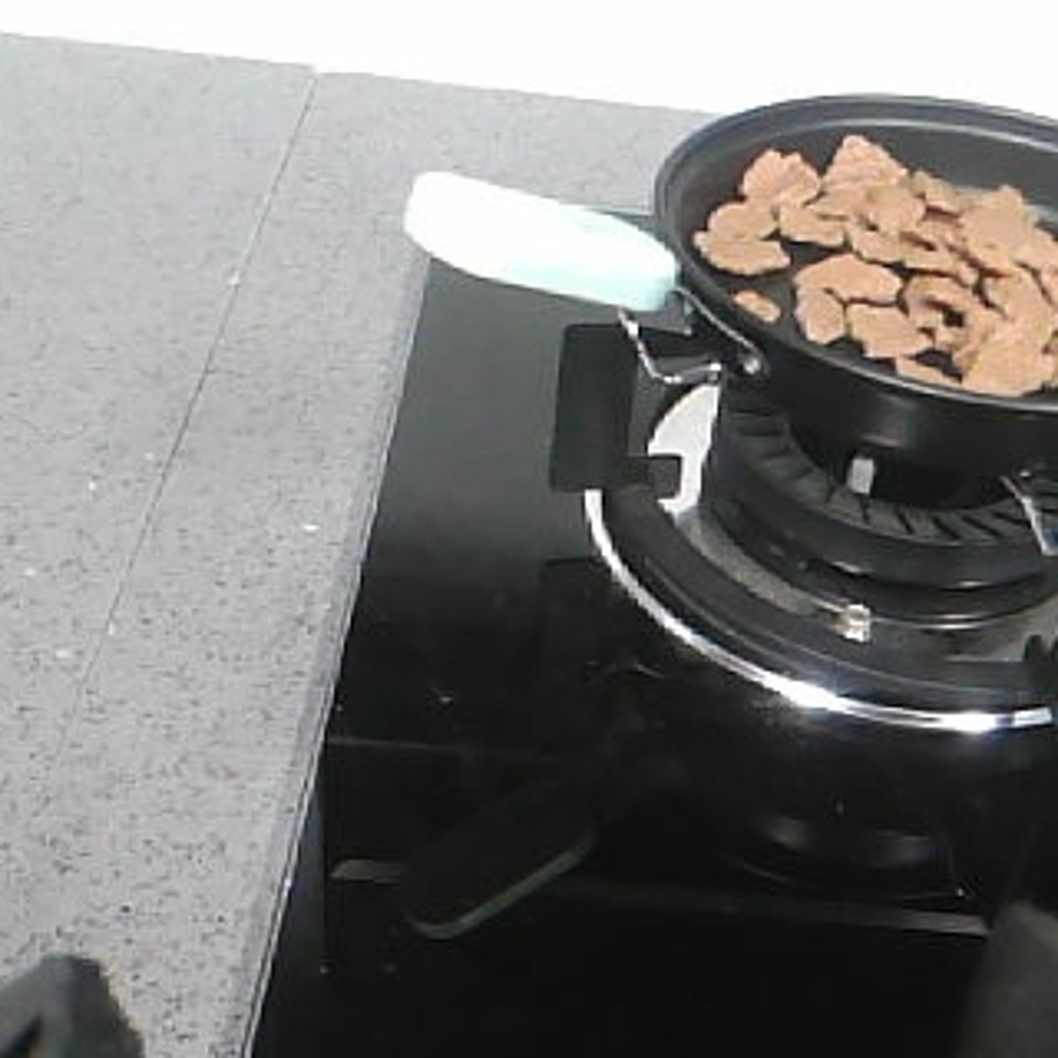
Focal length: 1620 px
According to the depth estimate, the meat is 42.9 centimeters from the camera.
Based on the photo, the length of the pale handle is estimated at 6.3 centimeters.
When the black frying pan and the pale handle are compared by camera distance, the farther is the black frying pan.
